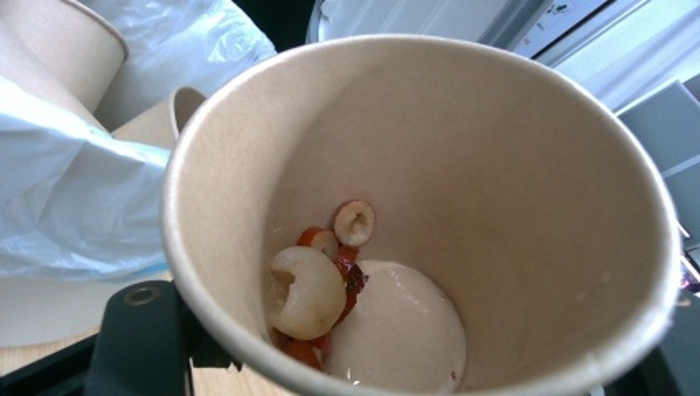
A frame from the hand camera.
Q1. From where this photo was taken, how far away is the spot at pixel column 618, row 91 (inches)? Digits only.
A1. 58.0

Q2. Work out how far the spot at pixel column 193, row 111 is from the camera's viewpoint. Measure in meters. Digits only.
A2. 0.220

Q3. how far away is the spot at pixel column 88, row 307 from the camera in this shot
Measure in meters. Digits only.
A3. 0.270

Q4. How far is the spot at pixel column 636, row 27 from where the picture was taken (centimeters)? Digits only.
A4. 115.9

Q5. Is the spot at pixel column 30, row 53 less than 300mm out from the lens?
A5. Yes.

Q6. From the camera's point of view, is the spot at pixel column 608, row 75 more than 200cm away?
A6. No.

